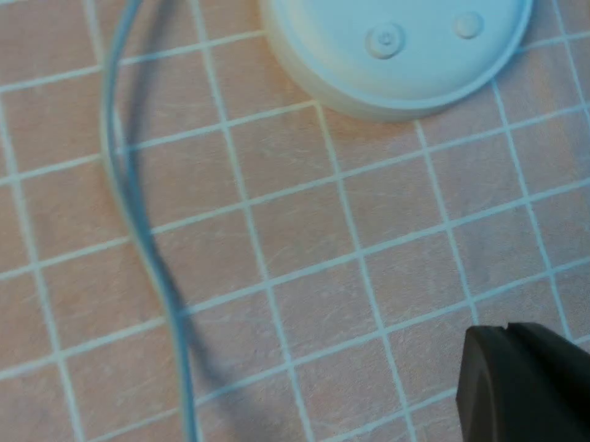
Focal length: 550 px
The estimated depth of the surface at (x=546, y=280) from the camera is 11.7 inches.
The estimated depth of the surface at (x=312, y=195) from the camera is 10.9 inches.
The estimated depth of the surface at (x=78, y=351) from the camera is 9.8 inches.
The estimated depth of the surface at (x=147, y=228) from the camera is 10.2 inches.
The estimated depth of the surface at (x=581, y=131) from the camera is 12.2 inches.
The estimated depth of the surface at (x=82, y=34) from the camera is 10.4 inches.
